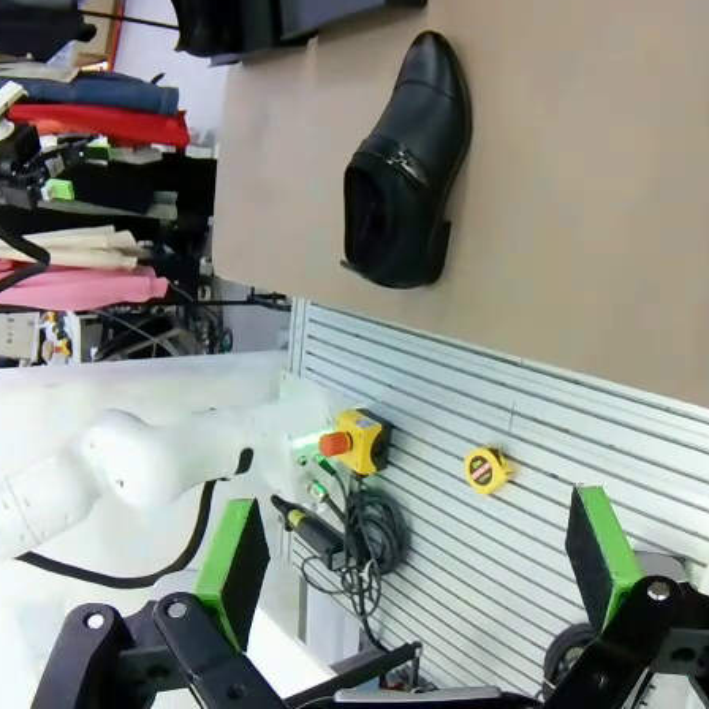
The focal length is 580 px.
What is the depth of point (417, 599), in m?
0.864
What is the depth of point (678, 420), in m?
0.550
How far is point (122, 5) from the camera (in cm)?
507.0
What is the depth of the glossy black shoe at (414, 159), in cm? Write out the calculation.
True size: about 10.0 cm
Edge pixels: (358, 148), (457, 169)
Apparent size = sqrt((457 - 358)^2 + (169 - 148)^2) = 101 px
Distance = focal length * true size / apparent size = 580 * 10.0 / 101 = 57.4 cm
